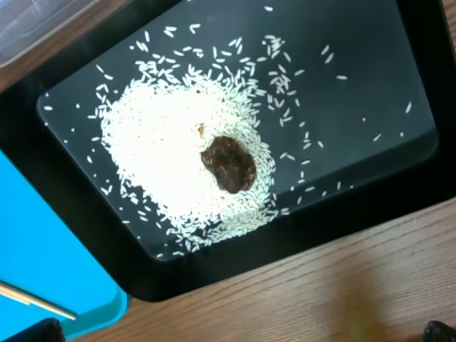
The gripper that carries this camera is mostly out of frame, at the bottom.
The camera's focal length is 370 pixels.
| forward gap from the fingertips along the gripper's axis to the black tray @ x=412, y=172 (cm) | 17 |
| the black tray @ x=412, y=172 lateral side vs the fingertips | right |
